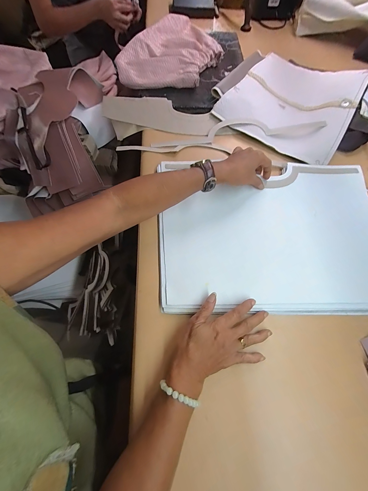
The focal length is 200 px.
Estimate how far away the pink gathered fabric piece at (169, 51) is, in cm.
56.1
